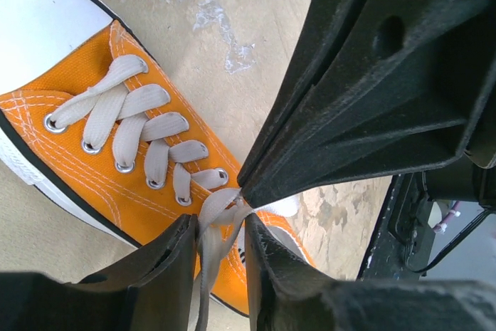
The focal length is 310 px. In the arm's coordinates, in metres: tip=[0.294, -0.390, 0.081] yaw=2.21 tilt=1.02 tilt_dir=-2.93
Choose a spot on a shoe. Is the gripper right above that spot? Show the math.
Shoe: pixel (86, 119)
Spot straight below the gripper: (220, 220)
Offset right in the image ≈ -0.057 m
Offset up in the image ≈ 0.045 m
Image right, in the arm's axes = (cos(yaw), sin(yaw)) = (cos(2.21), sin(2.21)) = (-0.597, 0.803)
Image up, in the arm's axes = (-sin(yaw), cos(yaw)) = (-0.803, -0.597)
Move = offset right · image right + offset up · image up = -0.057 · (-0.597, 0.803) + 0.045 · (-0.803, -0.597) = (-0.002, -0.073) m
New position = tip + move = (0.294, -0.390) + (-0.002, -0.073) = (0.292, -0.463) m
Length of the move = √((-0.002)² + (-0.073)²) = 0.073 m
Lined up (within 0.02 m)? 0.073 ≥ 0.02, so no
